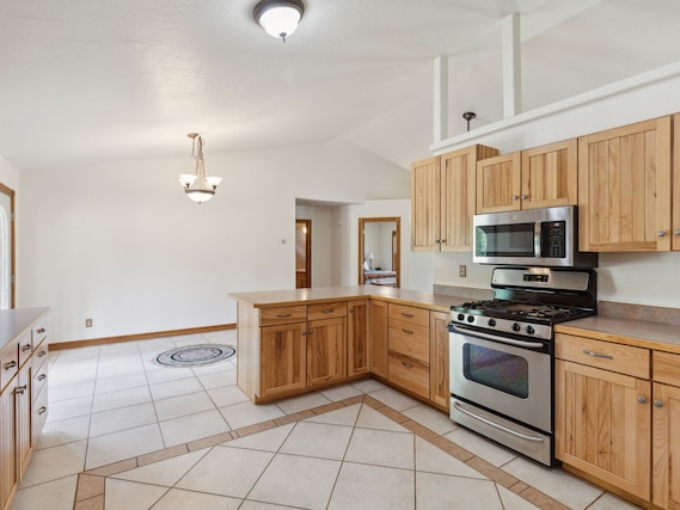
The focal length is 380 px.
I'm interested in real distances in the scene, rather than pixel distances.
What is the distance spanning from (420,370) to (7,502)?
262cm

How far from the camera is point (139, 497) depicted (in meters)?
2.00

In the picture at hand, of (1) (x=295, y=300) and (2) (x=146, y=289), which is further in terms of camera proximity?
(2) (x=146, y=289)

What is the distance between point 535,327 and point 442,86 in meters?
2.43

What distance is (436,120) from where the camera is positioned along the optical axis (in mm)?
3680

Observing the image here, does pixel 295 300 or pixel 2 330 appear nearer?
pixel 2 330

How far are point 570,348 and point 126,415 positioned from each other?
323cm

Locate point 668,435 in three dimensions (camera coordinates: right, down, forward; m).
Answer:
(1.53, 0.84, 1.78)

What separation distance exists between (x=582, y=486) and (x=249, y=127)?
14.8ft

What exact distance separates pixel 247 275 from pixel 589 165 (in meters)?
5.12

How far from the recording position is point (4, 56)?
6.48 ft

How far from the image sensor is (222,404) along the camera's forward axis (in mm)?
3211

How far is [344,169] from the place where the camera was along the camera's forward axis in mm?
7388

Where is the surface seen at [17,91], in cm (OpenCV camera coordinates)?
(-206, -104, 240)

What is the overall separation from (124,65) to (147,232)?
11.8ft

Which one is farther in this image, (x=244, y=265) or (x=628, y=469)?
(x=244, y=265)

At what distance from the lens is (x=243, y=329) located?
3.46 m

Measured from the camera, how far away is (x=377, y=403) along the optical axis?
322cm

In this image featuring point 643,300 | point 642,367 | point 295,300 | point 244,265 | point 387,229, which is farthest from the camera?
point 387,229

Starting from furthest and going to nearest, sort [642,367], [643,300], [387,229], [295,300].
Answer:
[387,229] → [295,300] → [643,300] → [642,367]

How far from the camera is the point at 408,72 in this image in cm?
384

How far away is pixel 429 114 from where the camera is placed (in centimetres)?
550

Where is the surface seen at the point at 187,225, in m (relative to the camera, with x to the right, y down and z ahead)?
(-2.34, -0.46, 5.78)
